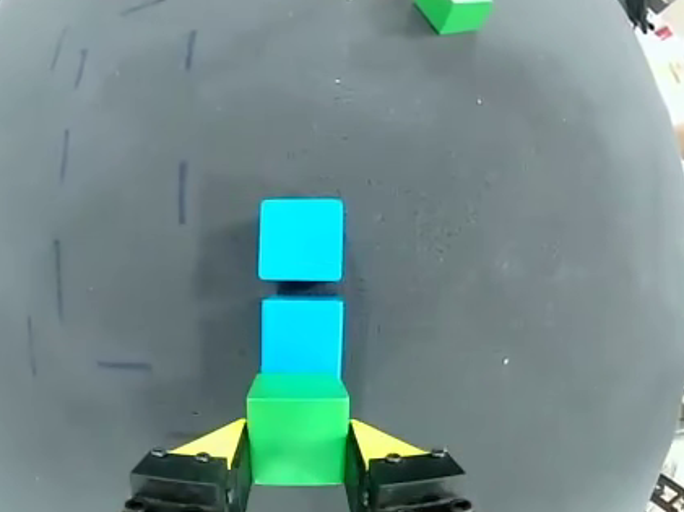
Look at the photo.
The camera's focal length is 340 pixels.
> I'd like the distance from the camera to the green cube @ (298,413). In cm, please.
9.5 cm, roughly.
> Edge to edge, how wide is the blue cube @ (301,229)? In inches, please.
Roughly 1.2 in.
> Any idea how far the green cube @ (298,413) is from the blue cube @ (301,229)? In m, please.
My estimate is 0.063 m.
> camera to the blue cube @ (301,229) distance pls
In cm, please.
Roughly 12.1 cm.
